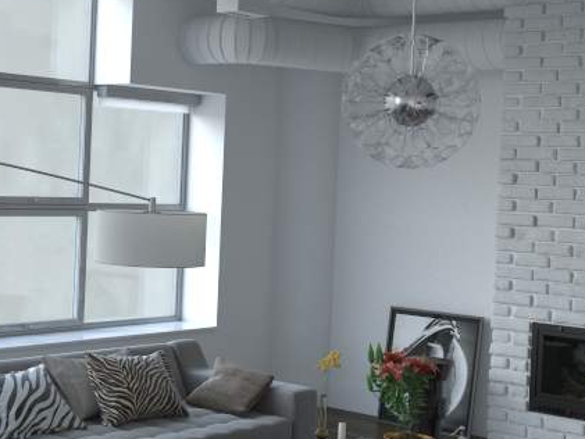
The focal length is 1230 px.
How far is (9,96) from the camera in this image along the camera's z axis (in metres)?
27.1

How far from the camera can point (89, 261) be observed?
29316mm

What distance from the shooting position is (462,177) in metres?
8.27

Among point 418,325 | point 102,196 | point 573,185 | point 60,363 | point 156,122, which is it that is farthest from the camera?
point 156,122

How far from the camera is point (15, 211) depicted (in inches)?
286

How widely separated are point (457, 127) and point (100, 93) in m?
3.17

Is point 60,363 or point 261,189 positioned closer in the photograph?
point 60,363

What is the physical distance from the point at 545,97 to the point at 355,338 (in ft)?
7.74

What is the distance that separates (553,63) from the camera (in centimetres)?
724

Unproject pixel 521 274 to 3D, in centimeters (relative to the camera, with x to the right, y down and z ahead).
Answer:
(131, 31, 737)

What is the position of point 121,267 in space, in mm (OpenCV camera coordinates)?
(-4212, 1189, 30232)

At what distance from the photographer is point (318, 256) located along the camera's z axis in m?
8.79

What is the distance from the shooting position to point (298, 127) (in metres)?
8.73

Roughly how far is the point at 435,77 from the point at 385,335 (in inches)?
157

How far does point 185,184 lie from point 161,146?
23141 millimetres

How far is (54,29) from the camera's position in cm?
2821

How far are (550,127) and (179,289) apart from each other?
109 inches

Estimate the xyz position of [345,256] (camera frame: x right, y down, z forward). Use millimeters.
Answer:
(364, 258, 8809)

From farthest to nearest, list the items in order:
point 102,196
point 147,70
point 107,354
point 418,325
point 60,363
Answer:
point 102,196, point 418,325, point 147,70, point 107,354, point 60,363

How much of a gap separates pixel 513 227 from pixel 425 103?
104 inches

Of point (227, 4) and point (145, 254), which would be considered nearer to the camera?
point (145, 254)

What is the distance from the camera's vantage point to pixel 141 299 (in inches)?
1190

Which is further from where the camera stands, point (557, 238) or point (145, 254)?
point (557, 238)
